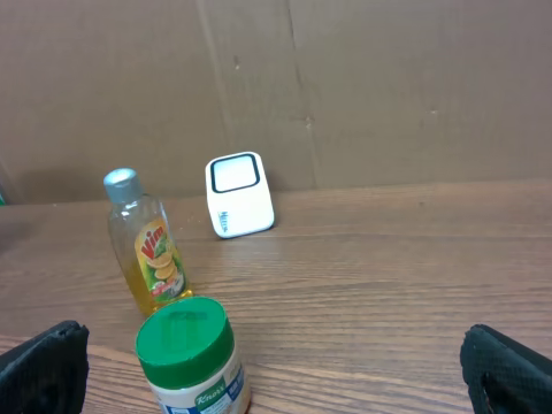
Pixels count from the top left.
lateral correction for the bottle at (147, 257):
left
range to the bottle at (147, 257) (millimeters):
372
